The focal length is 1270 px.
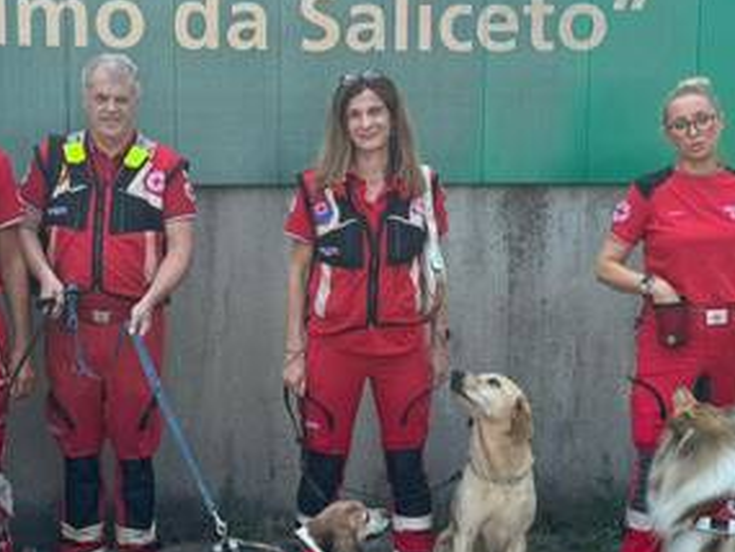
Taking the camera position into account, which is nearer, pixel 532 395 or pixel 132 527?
pixel 132 527

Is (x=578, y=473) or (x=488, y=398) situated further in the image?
(x=578, y=473)

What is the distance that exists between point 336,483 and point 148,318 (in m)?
1.01

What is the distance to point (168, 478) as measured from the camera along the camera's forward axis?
5.92 m

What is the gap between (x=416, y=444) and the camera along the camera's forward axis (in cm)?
503

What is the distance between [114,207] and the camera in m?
4.93

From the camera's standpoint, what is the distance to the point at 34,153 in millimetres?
5195

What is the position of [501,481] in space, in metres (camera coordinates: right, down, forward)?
(0.51, 0.79, 4.90)

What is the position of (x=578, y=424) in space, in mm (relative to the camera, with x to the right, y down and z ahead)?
(1024, 723, 6252)

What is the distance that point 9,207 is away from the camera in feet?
16.0

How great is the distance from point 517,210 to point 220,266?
144 centimetres

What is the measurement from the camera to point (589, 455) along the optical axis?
20.6ft

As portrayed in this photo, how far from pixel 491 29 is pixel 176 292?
192 cm

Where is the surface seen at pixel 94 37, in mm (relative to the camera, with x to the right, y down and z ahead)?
(-1220, -1065, 5617)

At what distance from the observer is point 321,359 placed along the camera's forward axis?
4950mm

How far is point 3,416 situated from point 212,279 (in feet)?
4.33

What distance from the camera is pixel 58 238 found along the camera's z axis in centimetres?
493

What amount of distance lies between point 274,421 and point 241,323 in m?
0.50

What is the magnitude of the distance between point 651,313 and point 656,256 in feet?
0.71

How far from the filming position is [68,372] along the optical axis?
16.3 ft

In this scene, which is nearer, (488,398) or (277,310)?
(488,398)
